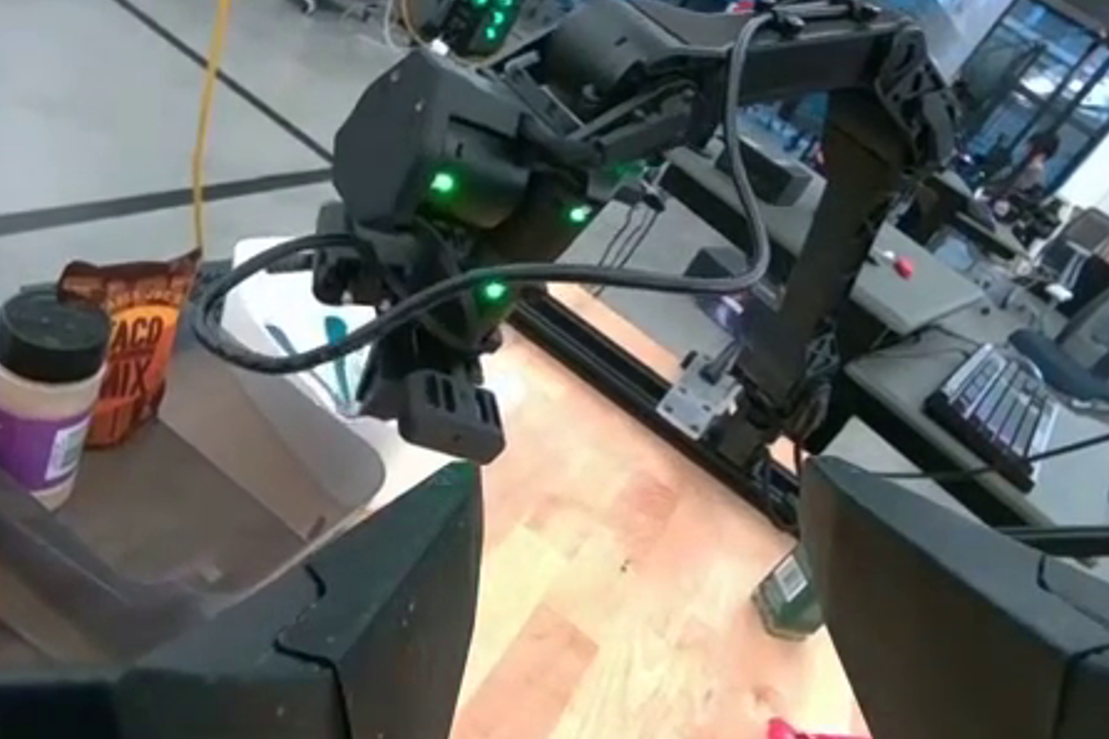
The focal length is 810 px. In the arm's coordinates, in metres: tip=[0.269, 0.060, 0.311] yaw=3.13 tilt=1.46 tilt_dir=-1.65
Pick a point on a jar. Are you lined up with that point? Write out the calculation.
Jar: pixel (36, 396)
Going straight down, the gripper lands: below the image
Offset right in the image ~ -0.155 m
Offset up in the image ~ 0.214 m
Image right, in the arm's axes = (cos(yaw), sin(yaw)) = (cos(3.13), sin(3.13)) = (-1.000, 0.012)
Image up, in the arm's axes = (-sin(yaw), cos(yaw)) = (-0.012, -1.000)
Move = offset right * image right + offset up * image up = -0.155 * (-1.000, 0.012) + 0.214 * (-0.012, -1.000) = (0.152, -0.216) m
Target = tip + move = (0.269, 0.060) + (0.152, -0.216) = (0.421, -0.156) m
Length of the move = sqrt(0.152**2 + (-0.216)**2) = 0.264 m
Lined up (within 0.02 m)? 0.264 >= 0.02, so no
